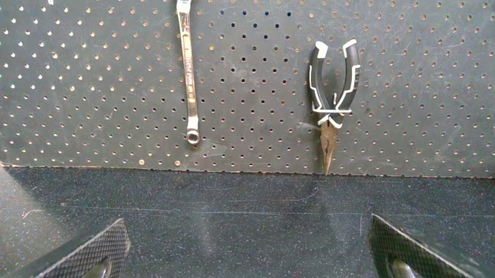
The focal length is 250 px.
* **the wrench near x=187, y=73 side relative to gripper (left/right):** left
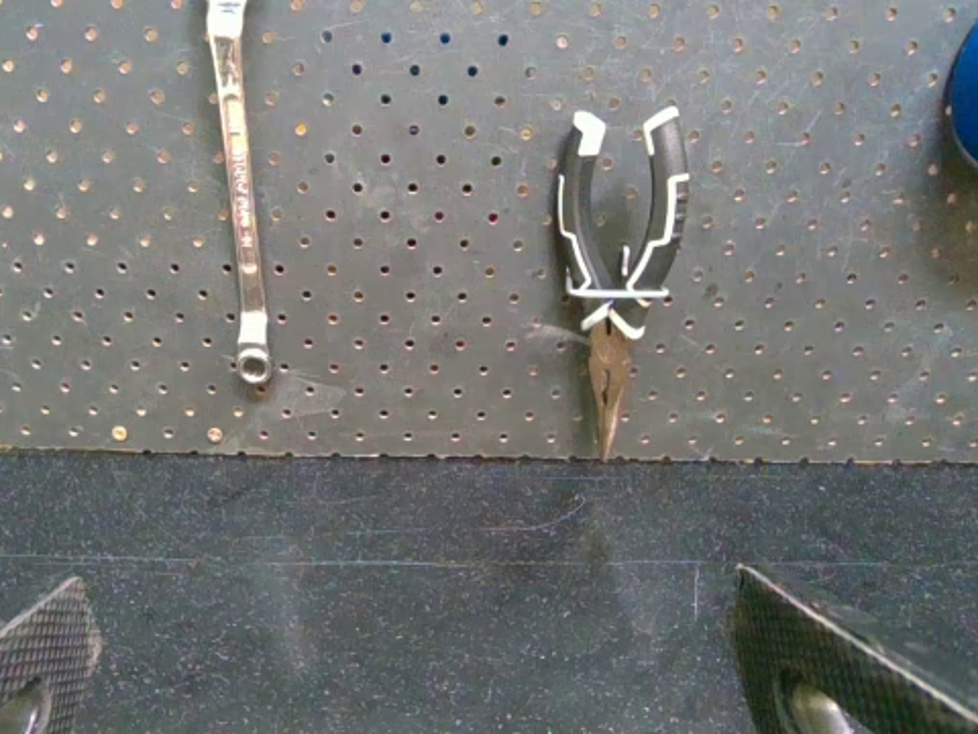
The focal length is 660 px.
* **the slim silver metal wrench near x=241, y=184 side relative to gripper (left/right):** left
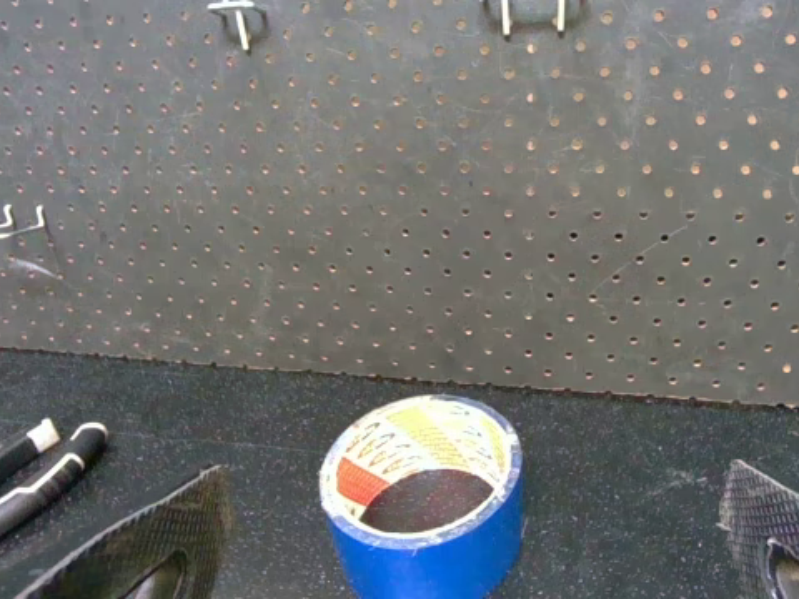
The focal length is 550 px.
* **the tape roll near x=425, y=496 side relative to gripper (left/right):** left
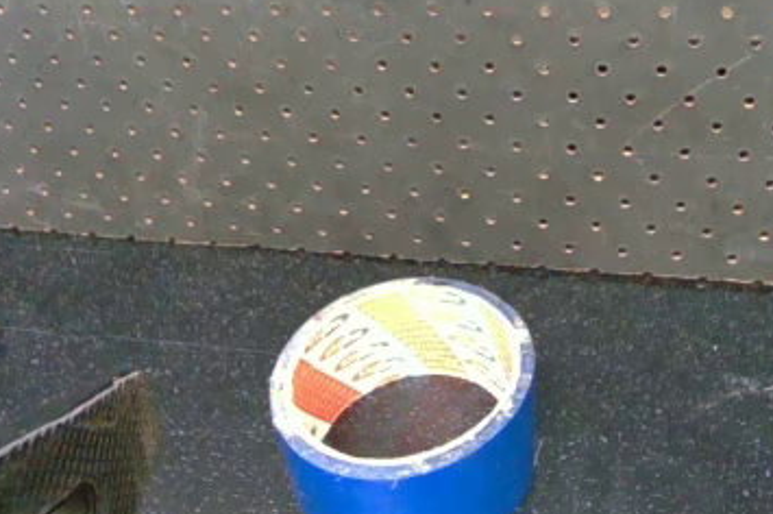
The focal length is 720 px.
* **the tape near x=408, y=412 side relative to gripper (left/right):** left
